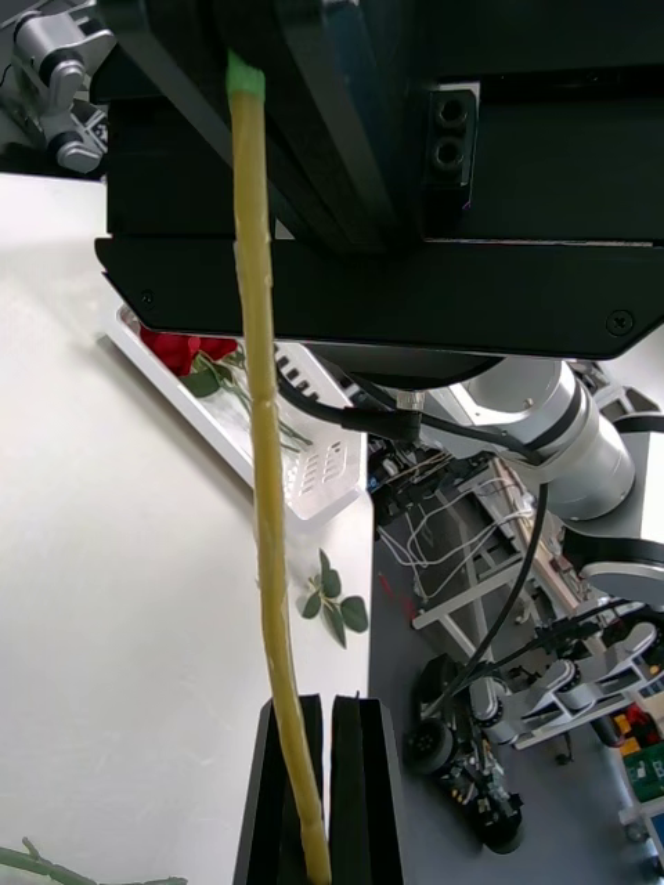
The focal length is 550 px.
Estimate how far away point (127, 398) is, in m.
0.585
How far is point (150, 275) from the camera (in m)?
0.113
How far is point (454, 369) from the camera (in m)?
0.140
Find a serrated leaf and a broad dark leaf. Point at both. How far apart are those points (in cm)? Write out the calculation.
Serrated leaf: at (353, 613), depth ≈ 71.0 cm
Broad dark leaf: at (206, 382), depth ≈ 67.2 cm
Difference in the image plane ≈ 35.0 cm
Depth difference = 71.0 - 67.2 = 3.8 cm
Total distance = √(difference in the image plane² + depth difference²) = √(35.0² + 3.8²) = 35.2 cm
